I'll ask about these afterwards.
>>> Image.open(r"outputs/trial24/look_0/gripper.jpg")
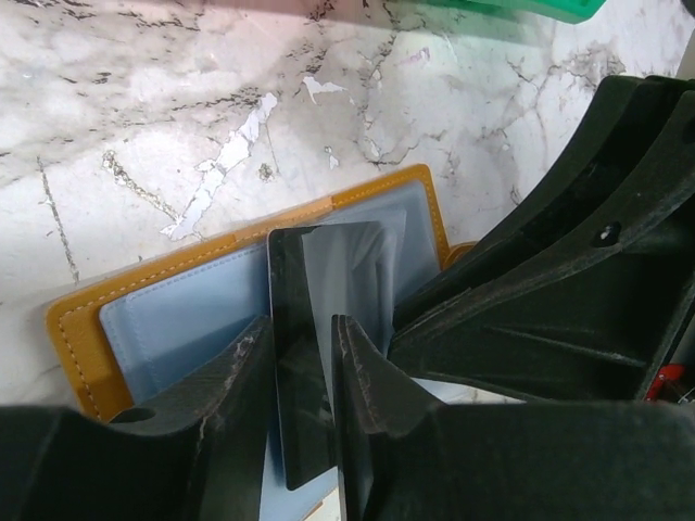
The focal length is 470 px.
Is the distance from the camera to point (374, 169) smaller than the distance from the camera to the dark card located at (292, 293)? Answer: No.
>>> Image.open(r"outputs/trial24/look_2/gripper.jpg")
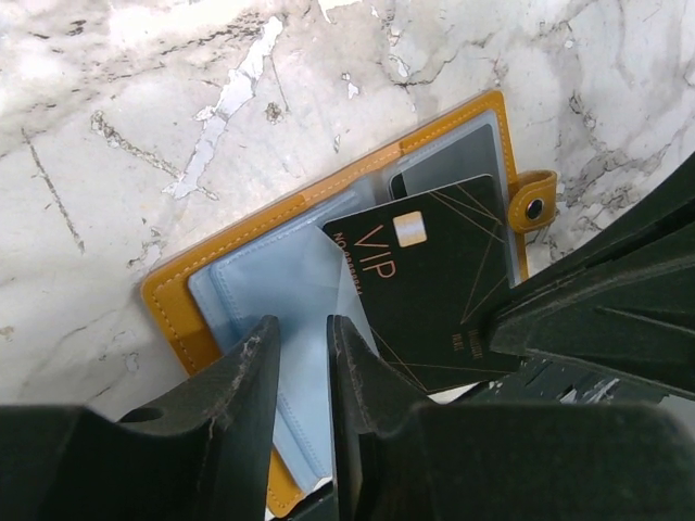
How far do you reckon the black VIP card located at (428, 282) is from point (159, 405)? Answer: 103 mm.
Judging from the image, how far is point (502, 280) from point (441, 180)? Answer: 44 mm.
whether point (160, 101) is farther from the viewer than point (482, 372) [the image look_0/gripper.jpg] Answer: No.
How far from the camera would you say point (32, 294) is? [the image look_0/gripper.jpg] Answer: 111 mm.
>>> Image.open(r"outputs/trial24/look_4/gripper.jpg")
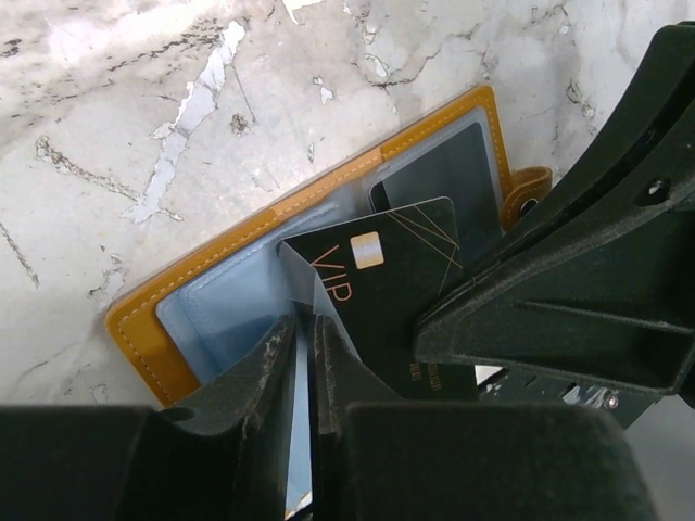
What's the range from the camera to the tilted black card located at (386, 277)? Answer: 151 mm.
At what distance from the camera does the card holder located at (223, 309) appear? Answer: 137 mm.
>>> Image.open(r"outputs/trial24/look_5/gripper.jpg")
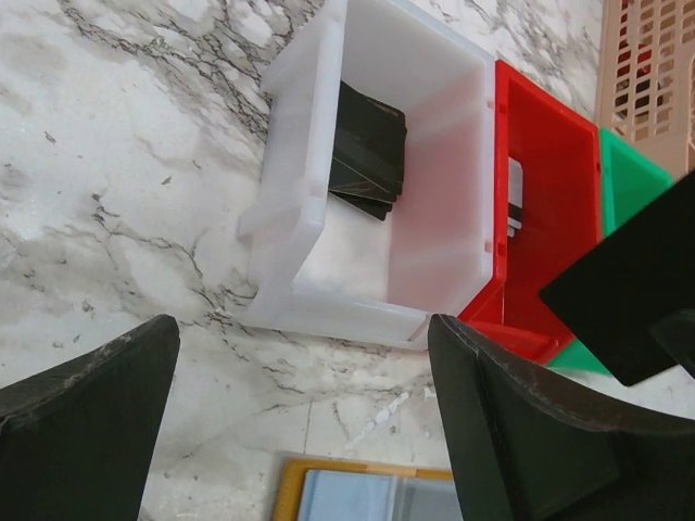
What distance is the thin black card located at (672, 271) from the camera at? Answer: 175 mm.
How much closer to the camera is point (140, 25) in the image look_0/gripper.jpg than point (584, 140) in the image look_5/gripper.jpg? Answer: 229 mm.
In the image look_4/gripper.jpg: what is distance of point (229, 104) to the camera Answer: 130 mm.
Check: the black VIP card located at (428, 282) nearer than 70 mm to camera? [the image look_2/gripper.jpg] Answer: No.
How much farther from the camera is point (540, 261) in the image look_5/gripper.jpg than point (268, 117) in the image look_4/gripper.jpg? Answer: 229 mm.
